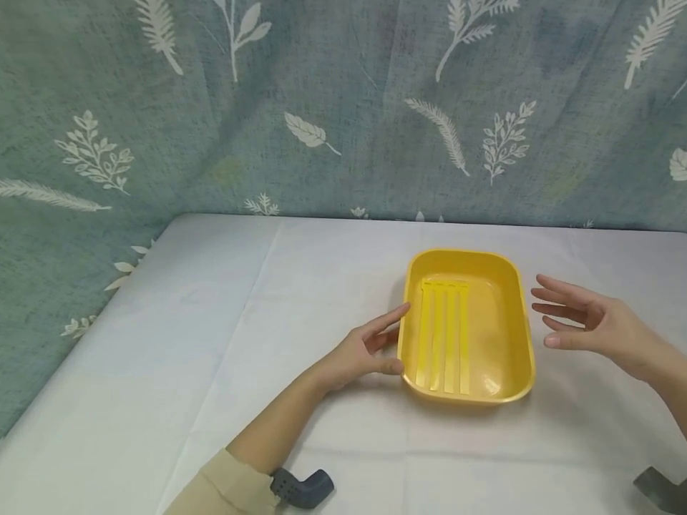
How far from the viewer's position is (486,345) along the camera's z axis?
0.459m

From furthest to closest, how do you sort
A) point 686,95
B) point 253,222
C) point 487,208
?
point 253,222
point 487,208
point 686,95

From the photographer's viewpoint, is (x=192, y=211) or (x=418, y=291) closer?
(x=418, y=291)

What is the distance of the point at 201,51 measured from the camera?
1.530 ft

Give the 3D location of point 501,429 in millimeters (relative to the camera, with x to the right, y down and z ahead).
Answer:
(189, 229, 389)

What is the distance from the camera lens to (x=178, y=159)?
59.3cm

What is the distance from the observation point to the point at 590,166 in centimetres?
50.9

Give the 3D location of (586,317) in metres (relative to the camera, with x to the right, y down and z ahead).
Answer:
(0.266, 0.073, 0.342)

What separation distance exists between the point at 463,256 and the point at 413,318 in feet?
0.428

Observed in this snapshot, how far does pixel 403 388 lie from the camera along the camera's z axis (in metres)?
0.443

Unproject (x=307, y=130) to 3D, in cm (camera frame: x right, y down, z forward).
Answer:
(-5.6, -23.1, 58.3)

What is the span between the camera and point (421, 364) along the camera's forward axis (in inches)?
18.16

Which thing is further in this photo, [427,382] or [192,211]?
[192,211]

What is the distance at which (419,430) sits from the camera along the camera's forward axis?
40.7 centimetres

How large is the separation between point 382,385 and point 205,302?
310mm

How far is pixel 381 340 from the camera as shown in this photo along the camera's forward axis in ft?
1.545

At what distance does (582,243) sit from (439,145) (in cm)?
32.7

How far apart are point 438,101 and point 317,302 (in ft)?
1.260

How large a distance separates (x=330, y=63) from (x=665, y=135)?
515 mm

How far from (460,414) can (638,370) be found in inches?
8.21

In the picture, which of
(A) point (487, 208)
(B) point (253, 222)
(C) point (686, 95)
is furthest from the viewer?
(B) point (253, 222)

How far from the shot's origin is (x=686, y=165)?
47.7cm

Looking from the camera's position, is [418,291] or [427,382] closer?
[427,382]
